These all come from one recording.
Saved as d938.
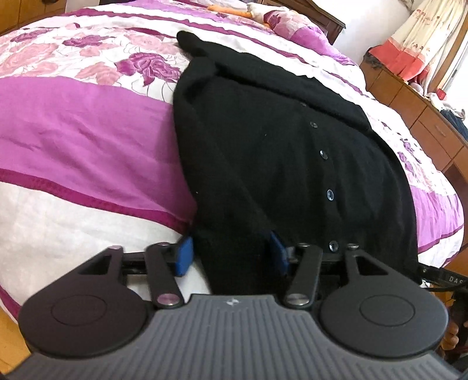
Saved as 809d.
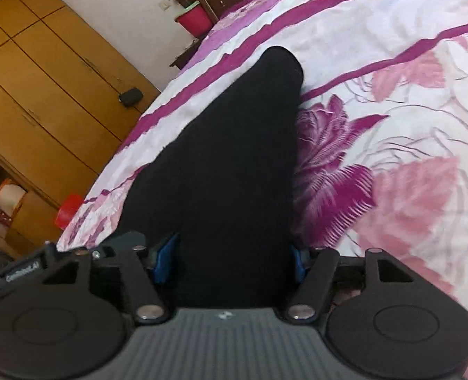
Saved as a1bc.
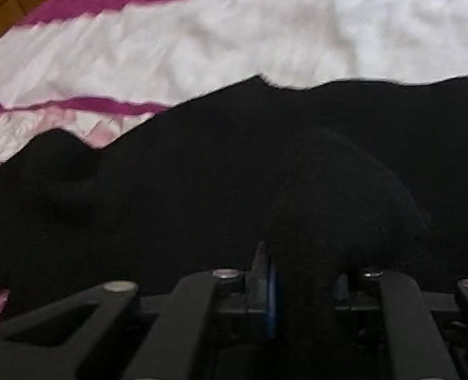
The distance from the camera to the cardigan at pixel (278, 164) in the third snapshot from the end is 20.8 cm.
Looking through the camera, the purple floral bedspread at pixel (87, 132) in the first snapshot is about 15.0 cm away.
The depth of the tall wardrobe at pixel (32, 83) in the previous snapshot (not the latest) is 147.4 cm.
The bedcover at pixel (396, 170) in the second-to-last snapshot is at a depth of 11.4 cm.
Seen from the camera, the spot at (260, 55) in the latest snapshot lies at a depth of 38.1 cm.
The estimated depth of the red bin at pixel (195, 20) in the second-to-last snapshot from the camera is 164.7 cm.
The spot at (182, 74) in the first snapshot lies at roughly 23.2 cm from the camera.
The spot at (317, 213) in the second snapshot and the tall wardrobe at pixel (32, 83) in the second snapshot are 230.3 cm apart.
